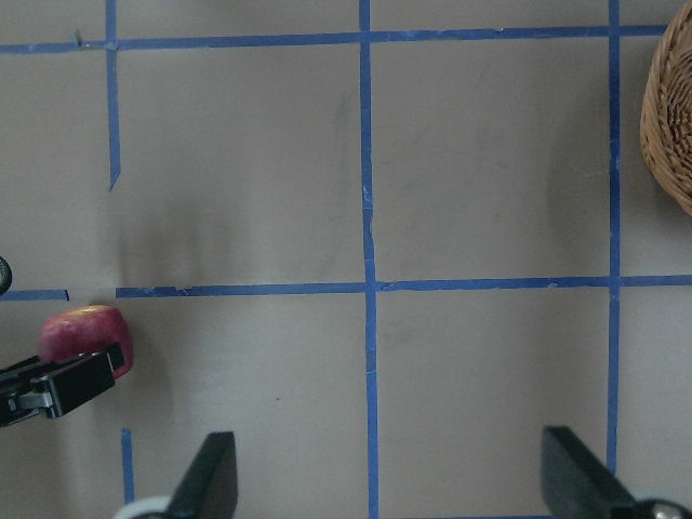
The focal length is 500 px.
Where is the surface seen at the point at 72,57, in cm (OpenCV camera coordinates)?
(-26.3, -19.2, 47.7)

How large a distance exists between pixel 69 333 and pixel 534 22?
509 mm

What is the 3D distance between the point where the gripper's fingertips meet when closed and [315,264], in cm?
33.4

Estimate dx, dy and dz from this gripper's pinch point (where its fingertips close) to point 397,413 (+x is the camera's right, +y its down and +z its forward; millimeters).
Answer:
(36, 94, 335)

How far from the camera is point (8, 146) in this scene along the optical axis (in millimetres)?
484

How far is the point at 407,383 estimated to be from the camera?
0.493m

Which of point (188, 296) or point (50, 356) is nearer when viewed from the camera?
point (50, 356)

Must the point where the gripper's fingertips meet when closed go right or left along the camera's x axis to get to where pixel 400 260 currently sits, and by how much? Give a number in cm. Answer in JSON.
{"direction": "right", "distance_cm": 3.9}

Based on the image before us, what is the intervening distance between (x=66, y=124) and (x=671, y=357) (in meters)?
0.628

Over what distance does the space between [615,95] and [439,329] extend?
27.7cm

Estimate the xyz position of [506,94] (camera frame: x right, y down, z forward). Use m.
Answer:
(0.149, -0.156, 0.475)

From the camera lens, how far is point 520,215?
48.1 centimetres

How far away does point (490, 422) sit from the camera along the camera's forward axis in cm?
49.4

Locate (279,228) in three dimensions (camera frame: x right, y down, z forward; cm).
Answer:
(-6.6, -3.0, 48.5)

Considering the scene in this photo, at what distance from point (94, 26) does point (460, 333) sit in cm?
45.7

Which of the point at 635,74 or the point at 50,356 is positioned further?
the point at 635,74

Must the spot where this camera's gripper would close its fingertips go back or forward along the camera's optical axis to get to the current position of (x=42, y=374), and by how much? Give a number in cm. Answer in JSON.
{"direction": "forward", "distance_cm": 21.2}

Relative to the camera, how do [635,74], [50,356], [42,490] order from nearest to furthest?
[50,356] < [635,74] < [42,490]

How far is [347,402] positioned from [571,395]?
219mm

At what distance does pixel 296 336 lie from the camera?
0.491 metres

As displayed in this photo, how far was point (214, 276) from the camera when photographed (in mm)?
489

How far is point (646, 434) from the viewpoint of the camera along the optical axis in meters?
0.493

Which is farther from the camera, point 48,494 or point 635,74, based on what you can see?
point 48,494

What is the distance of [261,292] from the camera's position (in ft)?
1.604

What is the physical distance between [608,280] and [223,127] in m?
0.398

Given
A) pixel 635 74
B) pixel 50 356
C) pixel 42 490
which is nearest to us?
pixel 50 356

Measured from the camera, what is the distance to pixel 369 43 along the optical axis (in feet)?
1.553
